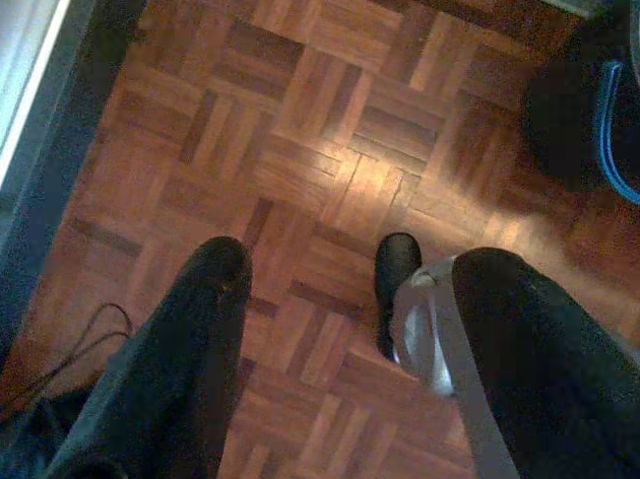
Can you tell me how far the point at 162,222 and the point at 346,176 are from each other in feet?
0.984

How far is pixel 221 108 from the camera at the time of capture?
64.6 centimetres

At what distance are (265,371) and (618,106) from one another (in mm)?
563

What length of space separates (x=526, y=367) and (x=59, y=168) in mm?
696

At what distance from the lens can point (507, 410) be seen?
76 mm

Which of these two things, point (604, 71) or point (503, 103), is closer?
point (604, 71)

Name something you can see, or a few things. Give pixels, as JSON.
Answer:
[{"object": "thin black cable", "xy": [88, 333]}]

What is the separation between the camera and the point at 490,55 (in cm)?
61.8

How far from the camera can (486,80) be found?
62.1 cm

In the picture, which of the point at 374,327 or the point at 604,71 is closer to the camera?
the point at 604,71

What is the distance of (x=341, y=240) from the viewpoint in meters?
0.643

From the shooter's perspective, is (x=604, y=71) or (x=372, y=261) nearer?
(x=604, y=71)

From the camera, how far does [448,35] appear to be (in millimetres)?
623

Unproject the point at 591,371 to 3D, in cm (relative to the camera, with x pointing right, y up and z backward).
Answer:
(3.9, -1.9, -5.9)

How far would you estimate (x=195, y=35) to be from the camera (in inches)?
25.46

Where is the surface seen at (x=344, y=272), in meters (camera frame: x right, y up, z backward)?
(0.038, -0.052, -0.643)

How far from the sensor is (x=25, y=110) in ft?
1.776

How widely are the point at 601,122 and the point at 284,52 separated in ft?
1.464
